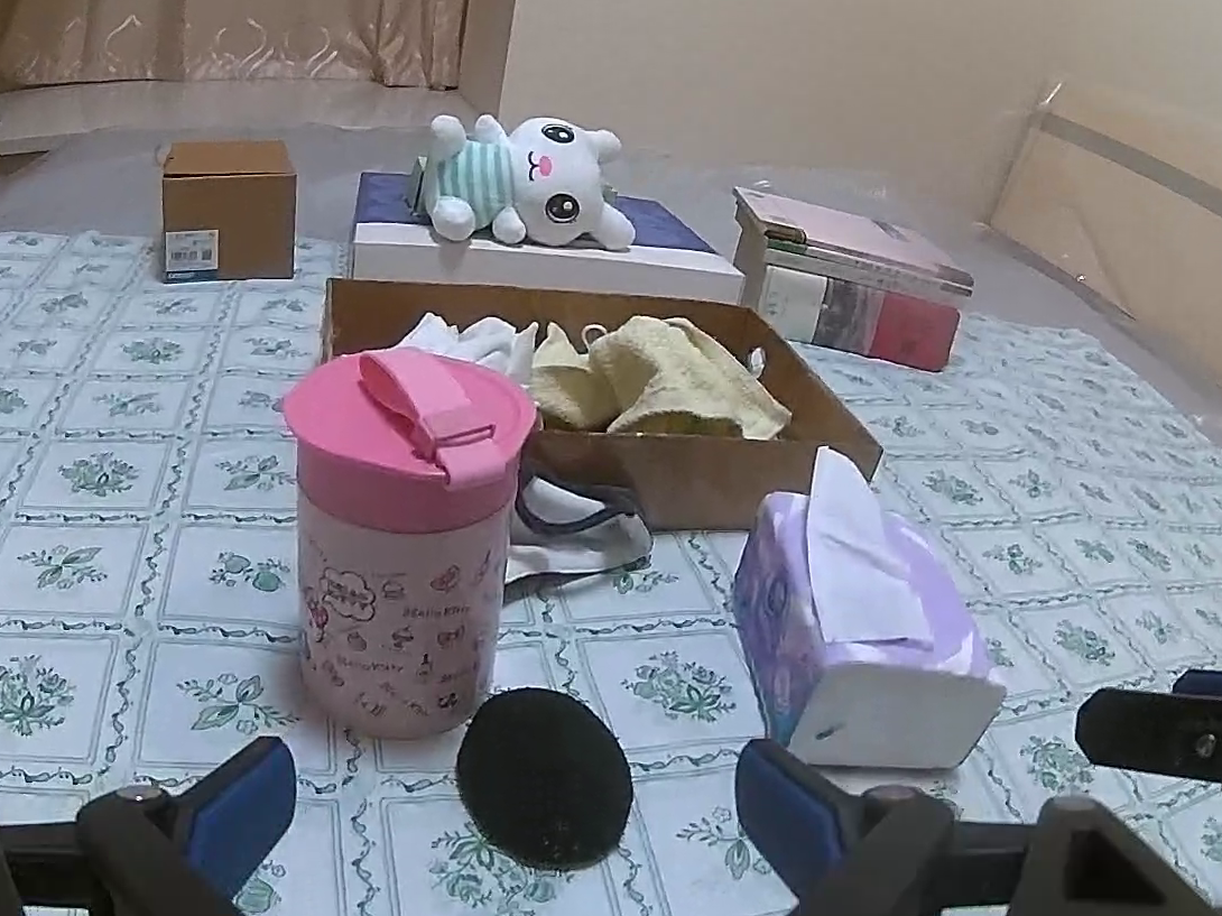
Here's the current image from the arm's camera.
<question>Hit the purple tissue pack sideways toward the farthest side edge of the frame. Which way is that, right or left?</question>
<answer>Left</answer>
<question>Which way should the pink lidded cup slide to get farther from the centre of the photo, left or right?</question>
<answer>Left</answer>
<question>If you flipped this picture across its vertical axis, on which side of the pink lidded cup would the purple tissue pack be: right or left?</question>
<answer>Left</answer>
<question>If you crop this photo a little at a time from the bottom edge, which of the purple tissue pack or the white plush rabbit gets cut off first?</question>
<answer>The purple tissue pack</answer>
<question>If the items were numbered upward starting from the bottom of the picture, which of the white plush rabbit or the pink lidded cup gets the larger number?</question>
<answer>The white plush rabbit</answer>
